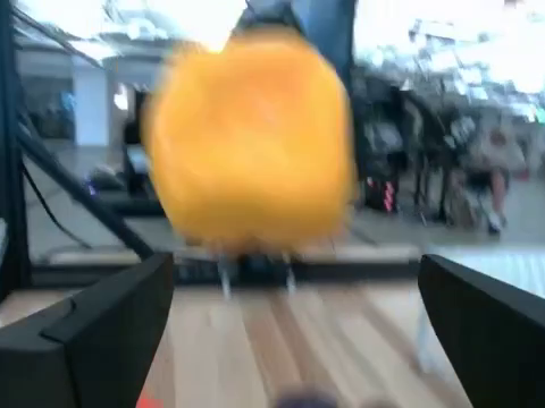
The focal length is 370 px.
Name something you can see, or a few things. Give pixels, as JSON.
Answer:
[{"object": "fruit", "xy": [249, 135]}]

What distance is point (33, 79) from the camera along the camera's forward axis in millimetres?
4467

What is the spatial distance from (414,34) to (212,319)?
4879mm

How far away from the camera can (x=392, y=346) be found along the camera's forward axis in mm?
464

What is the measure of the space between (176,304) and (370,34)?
4.630 m

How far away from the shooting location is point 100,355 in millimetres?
68

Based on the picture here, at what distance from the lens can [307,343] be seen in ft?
1.491

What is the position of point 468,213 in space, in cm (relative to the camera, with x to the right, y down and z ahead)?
(231.9, 11.5, 443.4)

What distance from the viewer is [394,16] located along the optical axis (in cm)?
437.5

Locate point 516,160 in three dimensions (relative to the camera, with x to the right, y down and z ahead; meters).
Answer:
(2.906, -0.521, 4.473)

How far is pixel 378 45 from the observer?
4.455 meters

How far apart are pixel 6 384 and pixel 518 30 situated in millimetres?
5773

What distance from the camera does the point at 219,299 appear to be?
1.790ft

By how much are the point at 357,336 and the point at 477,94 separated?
16.838 ft

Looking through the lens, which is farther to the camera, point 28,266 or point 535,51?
point 535,51

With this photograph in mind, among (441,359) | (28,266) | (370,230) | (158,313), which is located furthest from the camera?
(370,230)

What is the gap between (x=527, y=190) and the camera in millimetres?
5297

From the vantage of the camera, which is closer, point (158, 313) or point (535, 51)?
point (158, 313)
